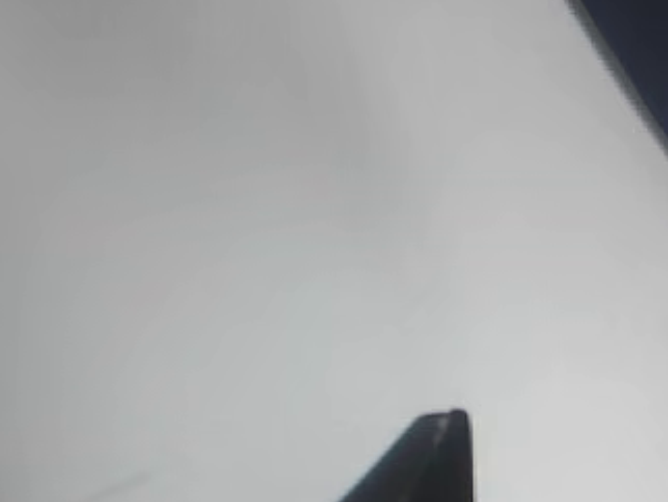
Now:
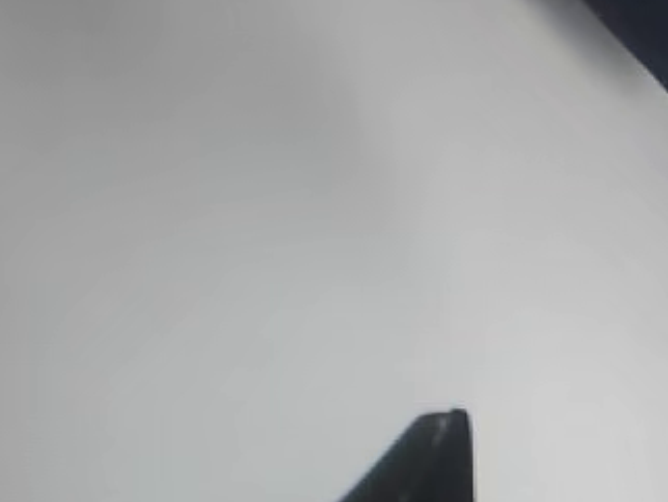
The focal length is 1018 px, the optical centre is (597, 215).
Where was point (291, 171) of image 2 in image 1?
[334, 166]
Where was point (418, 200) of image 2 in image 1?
[451, 203]
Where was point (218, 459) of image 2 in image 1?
[239, 436]
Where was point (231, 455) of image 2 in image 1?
[252, 433]
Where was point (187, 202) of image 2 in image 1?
[234, 187]
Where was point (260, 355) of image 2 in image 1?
[288, 340]
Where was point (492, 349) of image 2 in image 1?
[510, 354]
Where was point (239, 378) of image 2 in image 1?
[266, 360]
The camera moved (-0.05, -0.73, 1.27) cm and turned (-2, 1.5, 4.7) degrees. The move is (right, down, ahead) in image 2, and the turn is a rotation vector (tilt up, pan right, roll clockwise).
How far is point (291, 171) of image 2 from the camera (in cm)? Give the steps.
Match in image 1: (334, 166)
Lens distortion: small
With the camera's turn undone = (334, 166) rotated by (2, -1.5, -4.7) degrees = (300, 153)
Disparity in y = 153 - 171 = -18 px
Pixels from centre = 153 - 215 = -62 px
Depth = (focal length · move down - pixels from centre · move ahead) / disparity = (1018 · (-0.73) - (-62) · 1.27) / (-18) = (-743.14 - (-78.74)) / (-18) = -664.4 / (-18) = 36.9 cm
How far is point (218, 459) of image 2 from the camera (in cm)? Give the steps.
Match in image 1: (239, 436)
Lens distortion: small
With the camera's turn undone = (239, 436) rotated by (2, -1.5, -4.7) degrees = (230, 431)
Disparity in y = 431 - 459 = -28 px
Pixels from centre = 431 - 215 = 216 px
Depth = (focal length · move down - pixels from centre · move ahead) / disparity = (1018 · (-0.73) - 216 · 1.27) / (-28) = (-743.14 - 274.32) / (-28) = -1017.46 / (-28) = 36.3 cm
